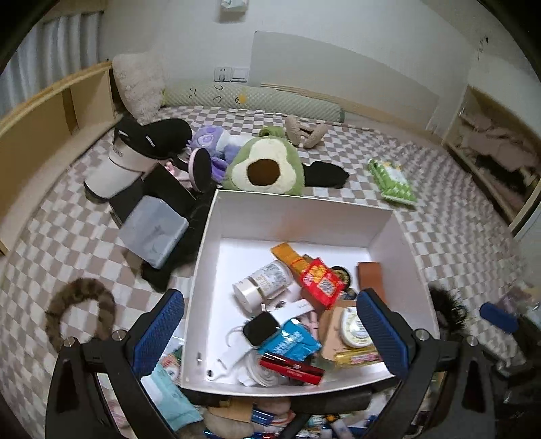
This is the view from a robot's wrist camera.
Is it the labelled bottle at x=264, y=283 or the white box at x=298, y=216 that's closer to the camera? The labelled bottle
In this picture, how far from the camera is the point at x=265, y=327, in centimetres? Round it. 24 cm
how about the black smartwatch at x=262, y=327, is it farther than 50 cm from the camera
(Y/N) N
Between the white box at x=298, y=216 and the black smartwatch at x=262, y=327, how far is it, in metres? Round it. 0.18 m
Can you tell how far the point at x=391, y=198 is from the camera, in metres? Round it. 0.51 m
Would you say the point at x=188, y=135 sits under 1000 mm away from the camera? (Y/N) Y
